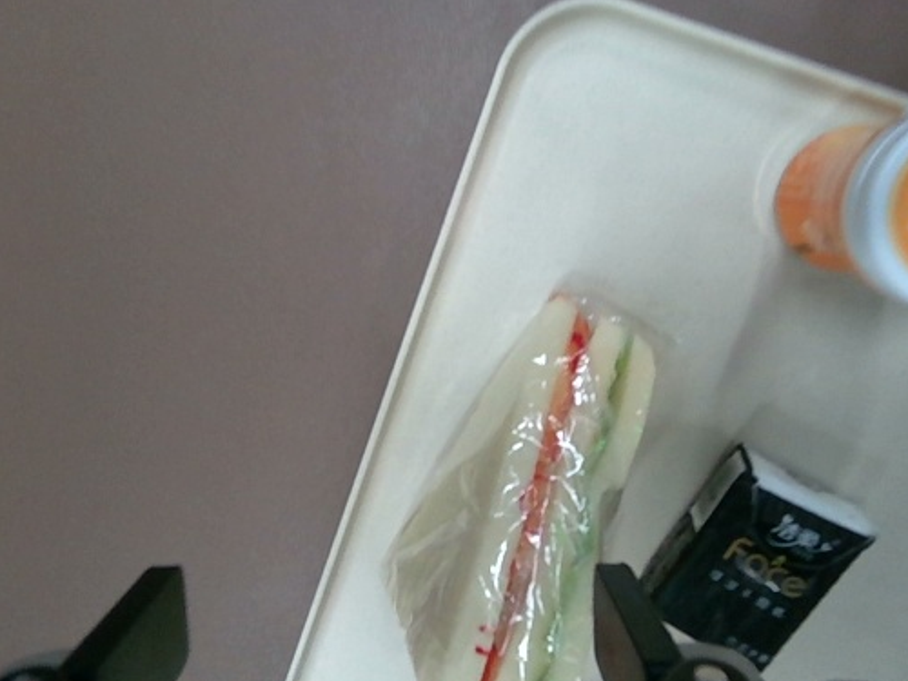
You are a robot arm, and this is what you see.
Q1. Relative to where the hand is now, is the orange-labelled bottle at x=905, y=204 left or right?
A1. Confirmed: right.

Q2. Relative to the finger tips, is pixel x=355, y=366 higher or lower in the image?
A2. In the image, pixel x=355, y=366 appears higher than the finger tips.

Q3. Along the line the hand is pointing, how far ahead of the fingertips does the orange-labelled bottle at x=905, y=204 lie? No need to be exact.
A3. Looks like 3 cm.

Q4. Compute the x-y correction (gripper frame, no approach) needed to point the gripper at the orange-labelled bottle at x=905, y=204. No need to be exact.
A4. Move the gripper 13 cm to the right and 8 cm up.

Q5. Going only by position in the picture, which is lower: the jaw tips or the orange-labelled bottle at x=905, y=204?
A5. In the picture, the jaw tips appear lower than the orange-labelled bottle at x=905, y=204.

